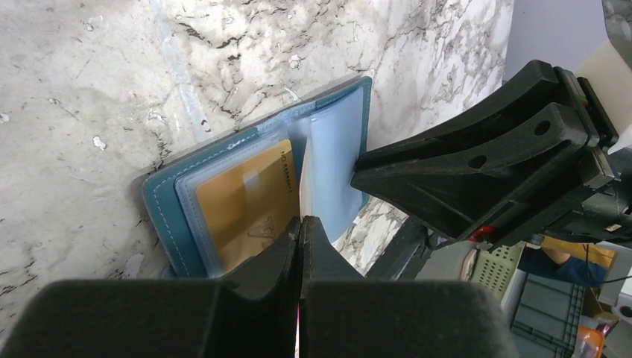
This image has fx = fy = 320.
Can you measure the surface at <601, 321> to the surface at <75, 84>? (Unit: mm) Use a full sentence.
As the crow flies, the surface at <601, 321> to the surface at <75, 84> is 3131 mm.
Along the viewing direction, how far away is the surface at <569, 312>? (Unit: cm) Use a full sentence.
The surface at <569, 312> sits 220.0 cm from the camera.
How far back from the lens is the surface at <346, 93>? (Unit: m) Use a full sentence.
The distance between the lens and the surface at <346, 93> is 0.195 m.
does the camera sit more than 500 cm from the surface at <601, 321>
No.
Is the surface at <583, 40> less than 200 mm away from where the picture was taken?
No.
